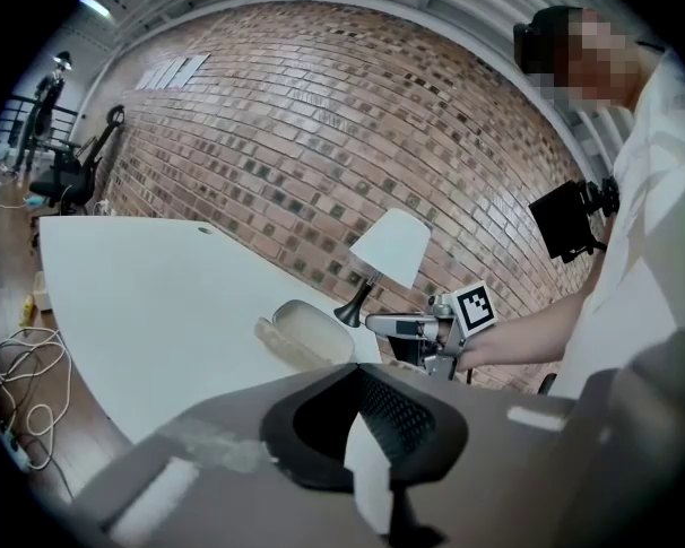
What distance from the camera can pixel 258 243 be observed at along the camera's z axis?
61.4cm

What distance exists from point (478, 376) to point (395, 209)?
0.99 m

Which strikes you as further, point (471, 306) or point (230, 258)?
point (230, 258)

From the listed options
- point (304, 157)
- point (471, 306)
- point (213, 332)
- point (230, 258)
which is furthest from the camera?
point (304, 157)

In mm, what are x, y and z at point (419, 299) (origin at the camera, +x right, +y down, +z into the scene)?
(302, 102, 624)

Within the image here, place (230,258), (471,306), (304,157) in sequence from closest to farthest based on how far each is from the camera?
(471,306) → (230,258) → (304,157)

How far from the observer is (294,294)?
51.6 cm

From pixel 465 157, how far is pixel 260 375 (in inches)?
36.22

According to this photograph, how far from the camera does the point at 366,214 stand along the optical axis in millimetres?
578

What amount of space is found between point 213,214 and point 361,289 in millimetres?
672

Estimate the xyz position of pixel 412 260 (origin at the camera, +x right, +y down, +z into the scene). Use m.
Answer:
(0.186, -0.037, 0.433)

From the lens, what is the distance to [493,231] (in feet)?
1.83

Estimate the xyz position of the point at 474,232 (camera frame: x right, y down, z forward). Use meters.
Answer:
(0.526, -0.170, 0.566)

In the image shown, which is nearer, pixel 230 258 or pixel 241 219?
pixel 230 258

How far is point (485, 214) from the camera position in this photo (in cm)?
54.9

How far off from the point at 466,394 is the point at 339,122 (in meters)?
0.78

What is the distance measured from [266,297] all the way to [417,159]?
687 millimetres

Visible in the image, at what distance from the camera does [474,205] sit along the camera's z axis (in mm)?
547

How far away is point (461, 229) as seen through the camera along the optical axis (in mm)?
568

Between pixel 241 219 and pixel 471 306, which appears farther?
pixel 241 219

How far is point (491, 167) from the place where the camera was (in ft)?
1.67

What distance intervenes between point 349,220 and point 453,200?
16.23 inches

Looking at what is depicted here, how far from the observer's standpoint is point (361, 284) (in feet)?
2.05
